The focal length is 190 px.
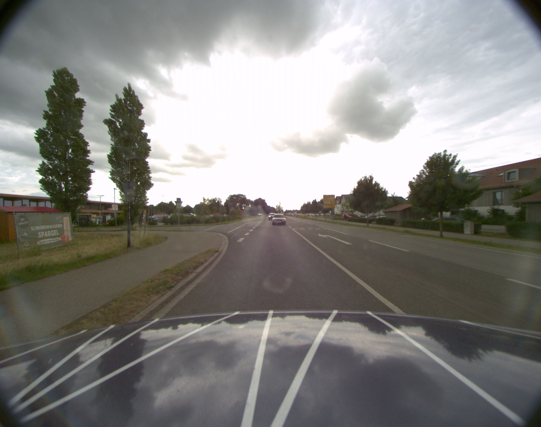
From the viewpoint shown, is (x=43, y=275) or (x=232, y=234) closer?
(x=43, y=275)

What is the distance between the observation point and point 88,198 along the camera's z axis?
70.7ft

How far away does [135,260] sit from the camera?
7107 millimetres

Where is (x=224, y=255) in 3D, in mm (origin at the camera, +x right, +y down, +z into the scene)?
(-1899, 1635, 7713)

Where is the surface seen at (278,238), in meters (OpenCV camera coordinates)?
(0.46, 1.44, 11.92)

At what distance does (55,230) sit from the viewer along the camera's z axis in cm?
995

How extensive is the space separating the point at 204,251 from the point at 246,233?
22.1 ft

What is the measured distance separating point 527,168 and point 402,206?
1637 centimetres

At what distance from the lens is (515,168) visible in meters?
27.7

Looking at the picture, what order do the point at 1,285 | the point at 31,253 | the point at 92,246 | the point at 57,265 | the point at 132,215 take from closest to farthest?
the point at 1,285, the point at 57,265, the point at 31,253, the point at 92,246, the point at 132,215

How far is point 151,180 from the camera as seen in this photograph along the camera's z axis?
851 inches

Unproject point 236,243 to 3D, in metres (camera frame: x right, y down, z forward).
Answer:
(-1.99, 1.56, 10.83)

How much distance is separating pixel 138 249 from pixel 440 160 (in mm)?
21157

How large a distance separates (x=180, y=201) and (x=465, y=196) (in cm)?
2336

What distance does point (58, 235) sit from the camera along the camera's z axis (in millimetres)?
10115

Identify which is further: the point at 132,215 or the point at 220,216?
the point at 220,216

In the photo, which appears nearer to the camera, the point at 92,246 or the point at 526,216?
the point at 92,246

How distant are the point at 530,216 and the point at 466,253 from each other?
14.9 metres

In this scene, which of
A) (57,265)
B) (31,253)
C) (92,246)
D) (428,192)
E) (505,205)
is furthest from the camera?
(505,205)

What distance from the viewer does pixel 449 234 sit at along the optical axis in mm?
17658

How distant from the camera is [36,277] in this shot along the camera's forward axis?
16.6 ft

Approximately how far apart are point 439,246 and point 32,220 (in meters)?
18.7

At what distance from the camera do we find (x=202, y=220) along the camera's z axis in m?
33.2
